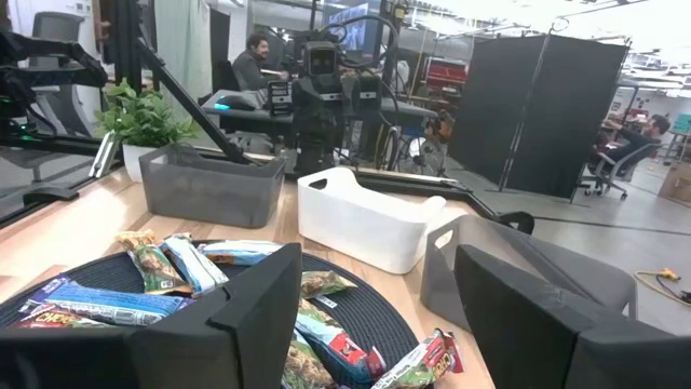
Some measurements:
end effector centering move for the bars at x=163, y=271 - 20 centimeters left / 14 centimeters down
